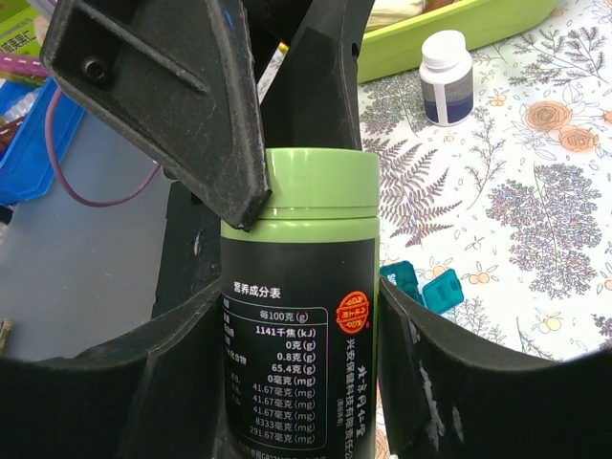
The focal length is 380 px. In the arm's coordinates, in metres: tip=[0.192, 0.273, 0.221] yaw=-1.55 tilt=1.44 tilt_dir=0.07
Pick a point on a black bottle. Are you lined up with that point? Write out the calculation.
Black bottle: pixel (292, 258)
Where the gripper would land, going straight down: (302, 281)
Gap right in the picture ≈ 0.018 m, ignoring height (the point only appears left of the landing spot because of the viewpoint)
Gap up in the picture ≈ -0.018 m, ignoring height (the point only appears above the landing spot because of the viewpoint)
Picture right, in the arm's axes = (cos(yaw), sin(yaw)) = (cos(-1.55), sin(-1.55)) = (0.021, -1.000)
Picture up, in the arm's axes = (-sin(yaw), cos(yaw)) = (1.000, 0.021)
Move = gap right * picture right + gap up * picture up = 0.018 * (0.021, -1.000) + (-0.018) * (1.000, 0.021) = (-0.018, -0.018) m
New position = tip + move = (0.192, 0.273) + (-0.018, -0.018) = (0.174, 0.255) m
Distance to move = sqrt((-0.018)^2 + (-0.018)^2) = 0.025 m
Lined up (within 0.02 m)? 0.025 >= 0.02, so no
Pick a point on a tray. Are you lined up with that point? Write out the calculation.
Tray: pixel (509, 27)
Where the gripper would land, going straight down: (302, 281)
Gap right in the picture ≈ 0.179 m
Gap up in the picture ≈ 0.356 m
Picture right, in the arm's axes = (cos(yaw), sin(yaw)) = (cos(-1.55), sin(-1.55)) = (0.021, -1.000)
Picture up, in the arm's axes = (-sin(yaw), cos(yaw)) = (1.000, 0.021)
Move = gap right * picture right + gap up * picture up = 0.179 * (0.021, -1.000) + 0.356 * (1.000, 0.021) = (0.360, -0.172) m
New position = tip + move = (0.192, 0.273) + (0.360, -0.172) = (0.552, 0.101) m
Distance to move = sqrt(0.360^2 + (-0.172)^2) = 0.399 m
Lined up (within 0.02 m)? 0.399 >= 0.02, so no
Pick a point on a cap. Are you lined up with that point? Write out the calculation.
Cap: pixel (320, 177)
Where the gripper would land, going straight down: (302, 281)
Gap right in the picture ≈ 0.028 m
Gap up in the picture ≈ -0.003 m
Picture right, in the arm's axes = (cos(yaw), sin(yaw)) = (cos(-1.55), sin(-1.55)) = (0.021, -1.000)
Picture up, in the arm's axes = (-sin(yaw), cos(yaw)) = (1.000, 0.021)
Move = gap right * picture right + gap up * picture up = 0.028 * (0.021, -1.000) + (-0.003) * (1.000, 0.021) = (-0.002, -0.028) m
New position = tip + move = (0.192, 0.273) + (-0.002, -0.028) = (0.190, 0.245) m
Distance to move = sqrt((-0.002)^2 + (-0.028)^2) = 0.028 m
Lined up (within 0.02 m)? 0.028 >= 0.02, so no
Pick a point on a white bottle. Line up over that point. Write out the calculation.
White bottle: pixel (447, 76)
Where the gripper would land, going straight down: (302, 281)
Gap right in the picture ≈ 0.096 m
Gap up in the picture ≈ 0.257 m
Picture right, in the arm's axes = (cos(yaw), sin(yaw)) = (cos(-1.55), sin(-1.55)) = (0.021, -1.000)
Picture up, in the arm's axes = (-sin(yaw), cos(yaw)) = (1.000, 0.021)
Move = gap right * picture right + gap up * picture up = 0.096 * (0.021, -1.000) + 0.257 * (1.000, 0.021) = (0.259, -0.091) m
New position = tip + move = (0.192, 0.273) + (0.259, -0.091) = (0.451, 0.182) m
Distance to move = sqrt(0.259^2 + (-0.091)^2) = 0.275 m
Lined up before moving (within 0.02 m)? 0.275 >= 0.02, so no
